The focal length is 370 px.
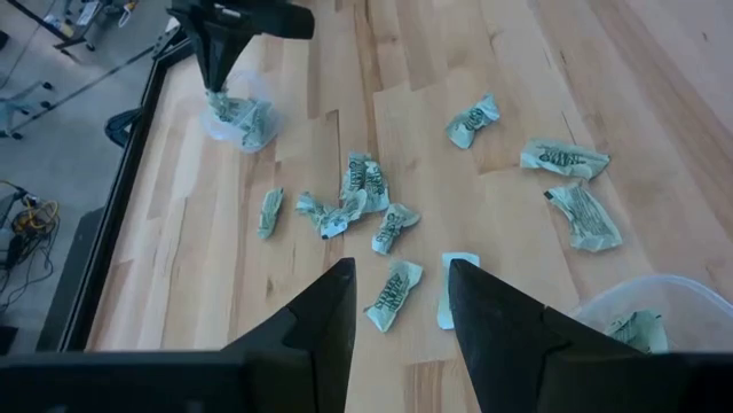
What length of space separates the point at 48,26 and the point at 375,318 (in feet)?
14.882

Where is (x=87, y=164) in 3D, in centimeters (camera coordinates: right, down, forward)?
(-198.6, -31.9, 258.0)

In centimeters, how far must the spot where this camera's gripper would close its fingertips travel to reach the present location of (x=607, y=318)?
19.3

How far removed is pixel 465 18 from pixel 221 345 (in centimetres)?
42.3

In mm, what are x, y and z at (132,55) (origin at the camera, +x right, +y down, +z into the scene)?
(-1984, -1287, 3063)

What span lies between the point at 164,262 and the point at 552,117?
0.449 m

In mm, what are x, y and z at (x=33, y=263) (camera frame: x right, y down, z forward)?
(-2122, 335, 2315)

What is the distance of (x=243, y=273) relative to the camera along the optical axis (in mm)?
385

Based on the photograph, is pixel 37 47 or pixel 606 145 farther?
pixel 37 47

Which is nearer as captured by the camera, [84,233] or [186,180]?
[186,180]

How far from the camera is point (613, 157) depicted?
0.272 meters

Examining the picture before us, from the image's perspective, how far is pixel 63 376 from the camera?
0.116 ft

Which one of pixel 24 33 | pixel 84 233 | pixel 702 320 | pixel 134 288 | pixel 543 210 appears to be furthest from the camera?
pixel 24 33

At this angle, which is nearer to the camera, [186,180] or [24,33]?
[186,180]

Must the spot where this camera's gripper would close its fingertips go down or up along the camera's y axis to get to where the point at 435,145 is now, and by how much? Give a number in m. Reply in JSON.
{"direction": "up", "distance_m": 0.080}

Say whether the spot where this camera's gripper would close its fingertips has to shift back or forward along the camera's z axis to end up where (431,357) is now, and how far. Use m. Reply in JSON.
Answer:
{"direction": "forward", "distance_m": 0.159}

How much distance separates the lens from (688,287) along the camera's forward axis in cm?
22.1

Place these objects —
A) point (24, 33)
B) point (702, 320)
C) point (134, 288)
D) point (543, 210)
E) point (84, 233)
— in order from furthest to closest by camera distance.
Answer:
point (24, 33) > point (84, 233) > point (134, 288) > point (543, 210) > point (702, 320)

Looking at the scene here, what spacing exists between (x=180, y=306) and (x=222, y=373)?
1.399 feet

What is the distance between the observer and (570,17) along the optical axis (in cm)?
34.2

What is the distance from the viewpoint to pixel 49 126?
3.192 m

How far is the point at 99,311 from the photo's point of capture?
1.521 feet

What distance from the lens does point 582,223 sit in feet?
0.846

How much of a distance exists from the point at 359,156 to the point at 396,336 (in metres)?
0.173

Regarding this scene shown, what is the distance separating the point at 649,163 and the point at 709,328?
11.3cm

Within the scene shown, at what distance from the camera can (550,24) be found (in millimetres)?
350

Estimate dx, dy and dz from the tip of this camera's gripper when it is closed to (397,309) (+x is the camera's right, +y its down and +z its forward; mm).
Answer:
(12, 58, 180)
